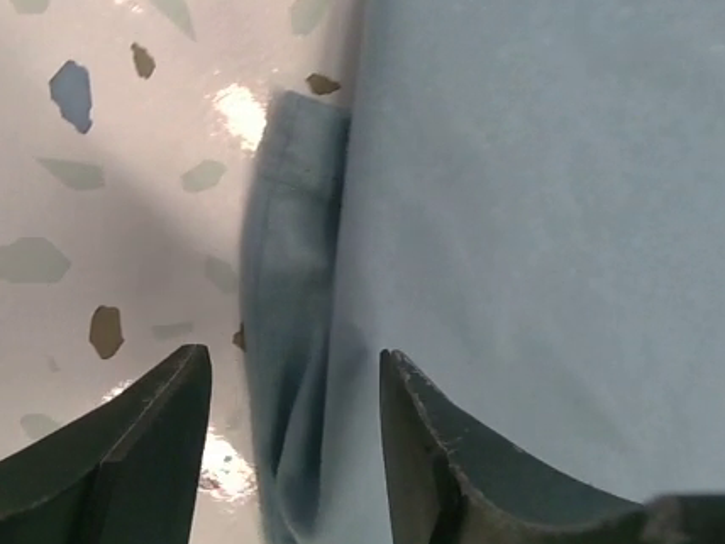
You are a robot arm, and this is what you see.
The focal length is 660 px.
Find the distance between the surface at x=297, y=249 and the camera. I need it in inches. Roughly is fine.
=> Somewhere near 7 in.
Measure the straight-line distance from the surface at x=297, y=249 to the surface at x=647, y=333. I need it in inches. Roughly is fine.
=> Estimated: 5 in.
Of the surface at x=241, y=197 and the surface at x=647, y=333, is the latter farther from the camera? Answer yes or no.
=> yes
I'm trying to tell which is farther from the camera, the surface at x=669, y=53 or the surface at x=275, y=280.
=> The surface at x=669, y=53 is more distant.
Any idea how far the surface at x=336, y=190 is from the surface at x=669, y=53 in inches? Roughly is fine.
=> Roughly 5 in in a straight line.
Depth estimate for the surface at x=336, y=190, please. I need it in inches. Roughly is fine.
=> It's 7 in away.
